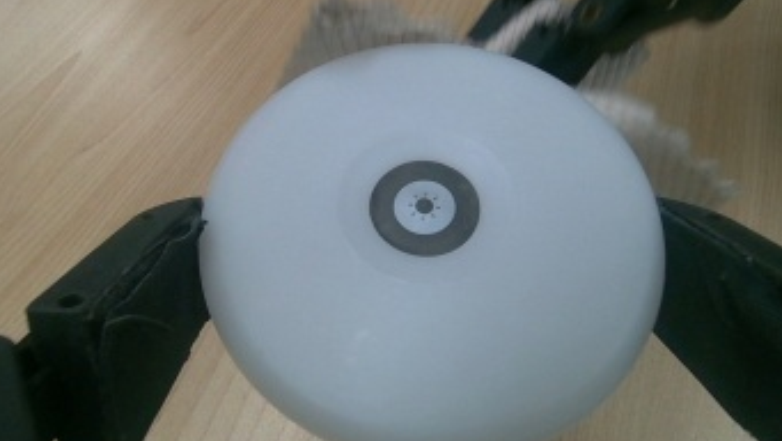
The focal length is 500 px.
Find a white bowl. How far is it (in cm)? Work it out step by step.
Pixel: (432, 251)
Edges: (202, 254), (661, 254)
Size in pixels = 661 - 202 = 459 px
True size ≈ 7.2 cm
Depth = focal length · true size / size in pixels = 500 · 7.2 / 459 = 7.8 cm
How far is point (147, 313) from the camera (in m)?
0.070
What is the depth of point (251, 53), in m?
0.279
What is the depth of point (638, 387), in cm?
18.1
